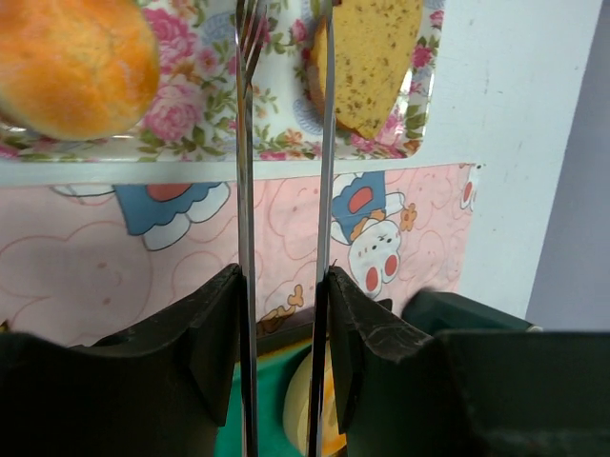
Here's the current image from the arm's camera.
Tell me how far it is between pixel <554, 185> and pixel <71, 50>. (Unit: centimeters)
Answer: 64.9
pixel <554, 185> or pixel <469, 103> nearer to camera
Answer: pixel <469, 103>
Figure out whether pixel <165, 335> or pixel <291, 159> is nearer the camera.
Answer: pixel <165, 335>
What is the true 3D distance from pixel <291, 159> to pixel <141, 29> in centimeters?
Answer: 11.3
